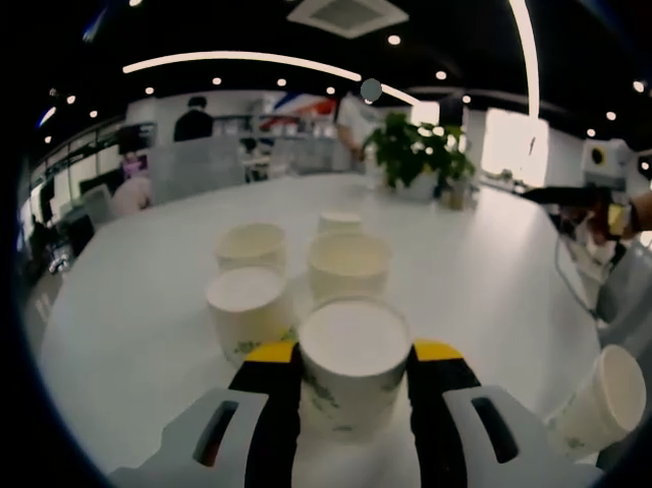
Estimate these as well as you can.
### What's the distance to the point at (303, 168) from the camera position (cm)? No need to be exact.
From the lens, the point at (303, 168) is about 251 centimeters away.

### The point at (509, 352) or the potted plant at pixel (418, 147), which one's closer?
Of the potted plant at pixel (418, 147) and the point at (509, 352), the shallower in depth is the point at (509, 352).

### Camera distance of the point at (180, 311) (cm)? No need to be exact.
By my estimate, the point at (180, 311) is 19 centimeters from the camera.

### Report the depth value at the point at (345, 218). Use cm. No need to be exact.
From the viewpoint of this photo, the point at (345, 218) is 23 centimeters away.

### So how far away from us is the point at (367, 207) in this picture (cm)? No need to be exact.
Relative to the camera, the point at (367, 207) sits at a depth of 58 centimeters.

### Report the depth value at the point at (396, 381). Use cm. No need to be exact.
The point at (396, 381) sits 8 centimeters from the camera.

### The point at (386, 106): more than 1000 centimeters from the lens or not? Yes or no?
No

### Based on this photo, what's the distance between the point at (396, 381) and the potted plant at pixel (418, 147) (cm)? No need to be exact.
In the real scene, the point at (396, 381) and the potted plant at pixel (418, 147) are separated by 64 centimeters, point to point.

